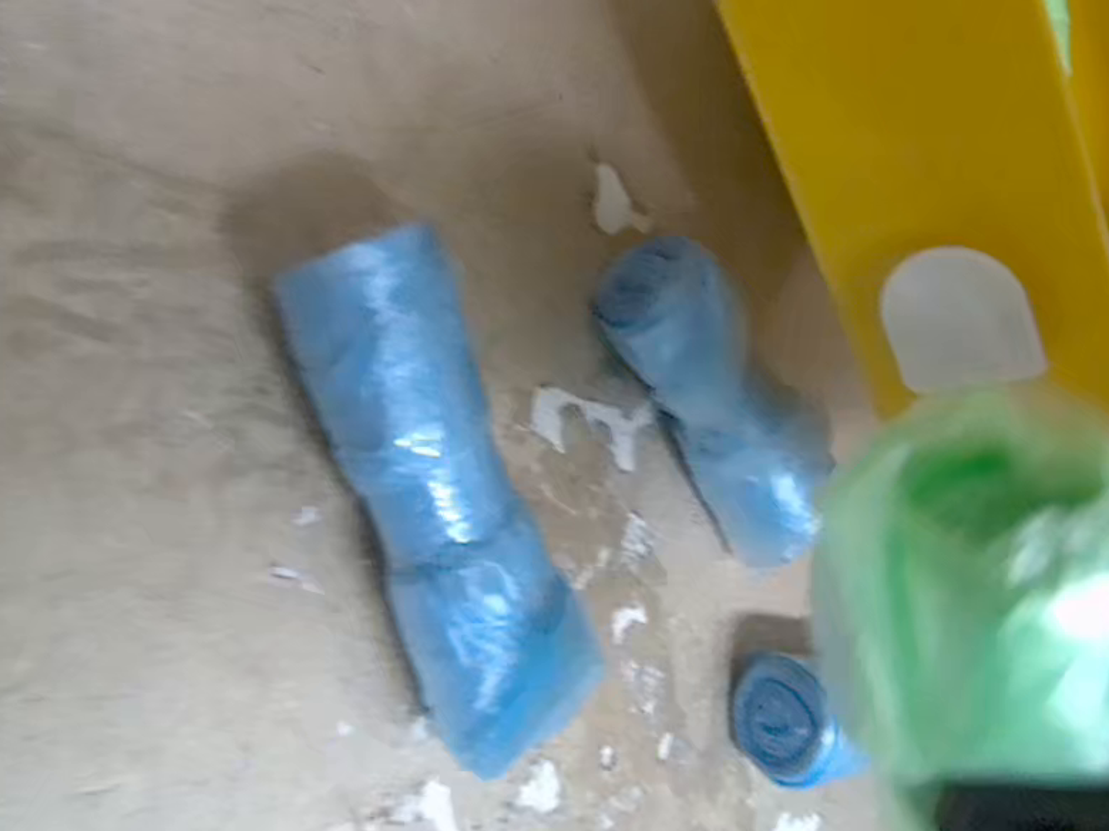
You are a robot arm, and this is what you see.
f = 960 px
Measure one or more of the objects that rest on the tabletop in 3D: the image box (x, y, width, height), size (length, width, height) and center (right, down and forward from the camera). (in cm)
1. blue plastic bottle: [275, 223, 327, 555]; [10.2, 3.0, 3.7]; [-3.0, 1.8, 20.4] cm

